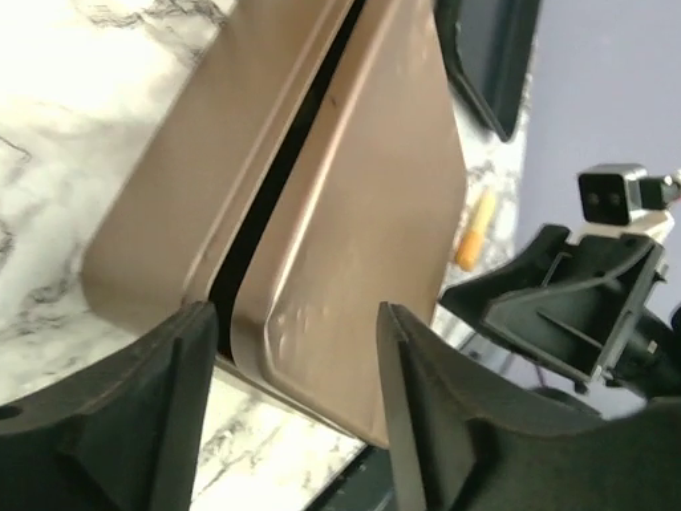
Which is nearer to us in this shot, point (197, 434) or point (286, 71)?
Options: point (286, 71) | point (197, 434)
point (197, 434)
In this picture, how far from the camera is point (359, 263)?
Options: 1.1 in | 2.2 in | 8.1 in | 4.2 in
8.1 in
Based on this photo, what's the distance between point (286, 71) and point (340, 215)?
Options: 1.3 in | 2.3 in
2.3 in
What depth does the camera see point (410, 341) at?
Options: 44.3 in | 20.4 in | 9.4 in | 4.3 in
4.3 in
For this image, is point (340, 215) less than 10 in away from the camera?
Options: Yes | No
Yes
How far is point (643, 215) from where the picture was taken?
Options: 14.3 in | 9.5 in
14.3 in
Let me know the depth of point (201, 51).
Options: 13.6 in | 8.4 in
8.4 in
